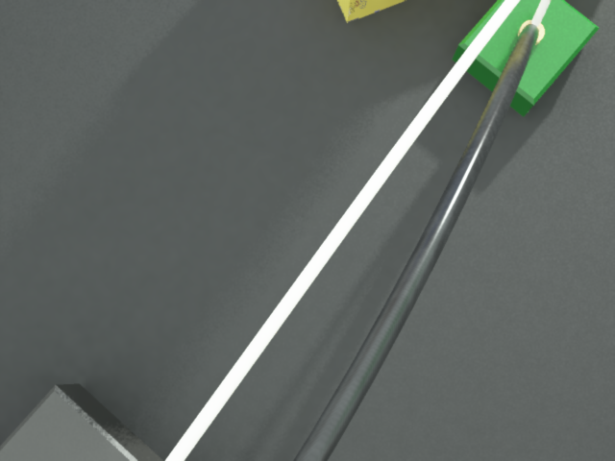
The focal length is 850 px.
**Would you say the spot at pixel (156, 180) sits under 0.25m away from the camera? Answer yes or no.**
No.

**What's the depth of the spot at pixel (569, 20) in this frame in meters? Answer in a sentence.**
From the viewpoint of this photo, the spot at pixel (569, 20) is 0.46m away.

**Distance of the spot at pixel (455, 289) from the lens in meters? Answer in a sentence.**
The camera is separated from the spot at pixel (455, 289) by 0.46m.

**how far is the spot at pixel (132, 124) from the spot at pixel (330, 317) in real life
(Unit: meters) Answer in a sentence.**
The direct distance between the spot at pixel (330, 317) and the spot at pixel (132, 124) works out to 0.15m.

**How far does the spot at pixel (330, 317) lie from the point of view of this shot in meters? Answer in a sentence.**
The distance between the camera and the spot at pixel (330, 317) comes out to 0.46m.

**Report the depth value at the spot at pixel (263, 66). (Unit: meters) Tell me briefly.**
The spot at pixel (263, 66) sits 0.48m from the camera.

